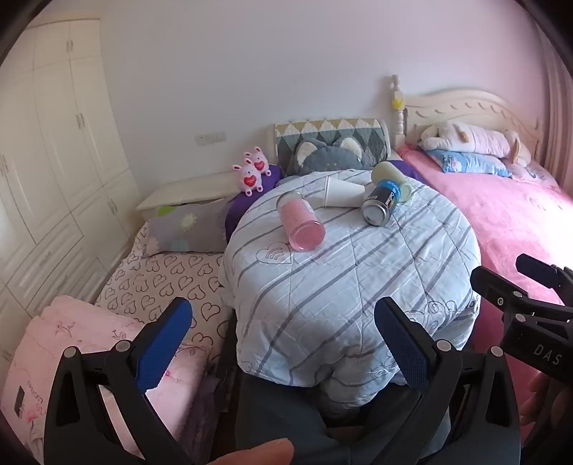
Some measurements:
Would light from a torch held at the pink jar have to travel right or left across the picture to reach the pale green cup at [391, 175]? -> Right
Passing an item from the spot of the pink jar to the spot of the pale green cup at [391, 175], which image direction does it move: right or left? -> Right
